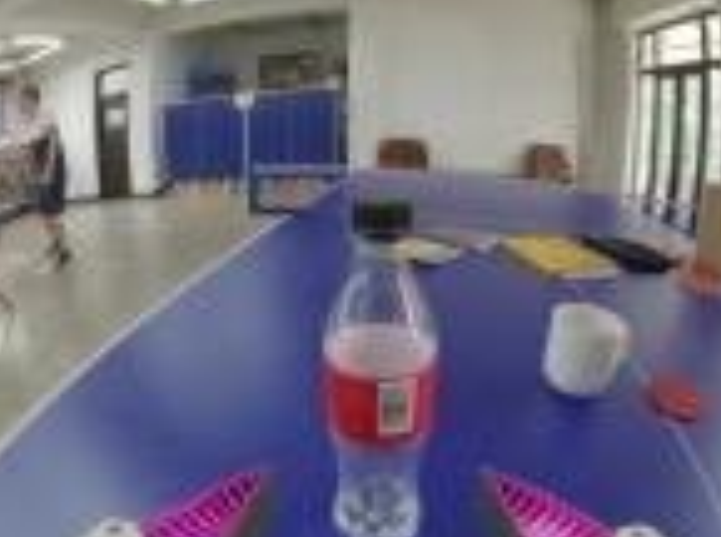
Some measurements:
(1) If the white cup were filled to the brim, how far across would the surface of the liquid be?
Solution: about 8.1 centimeters
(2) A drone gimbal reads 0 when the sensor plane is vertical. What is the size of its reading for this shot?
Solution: about 19 degrees
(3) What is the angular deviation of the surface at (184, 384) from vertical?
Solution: about 90 degrees
